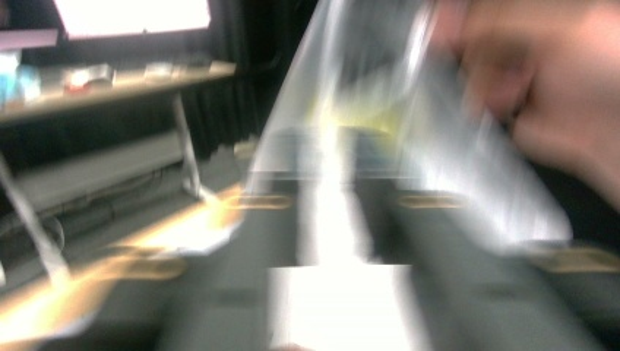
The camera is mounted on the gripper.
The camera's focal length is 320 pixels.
How much larger is the depth of the spot at pixel column 203, row 111 than that of the spot at pixel column 16, row 212? Answer in a sentence.

It's 0.55 meters farther away.

How much larger is the depth of the spot at pixel column 224, row 101 than that of the spot at pixel column 81, row 195? Answer in a sentence.

It's 0.49 meters farther away.

How much larger is the depth of the spot at pixel column 130, row 141 than that of the spot at pixel column 60, row 132? Answer in a sentence.

It's 0.23 meters farther away.

At what distance from the camera does the spot at pixel column 19, row 28 appear? Tell me briefly.

About 1.13 meters.

Please compute the straight-line distance between the spot at pixel column 16, row 212 and the spot at pixel column 203, row 111. Tell me briefly.

Around 0.97 meters, point to point.

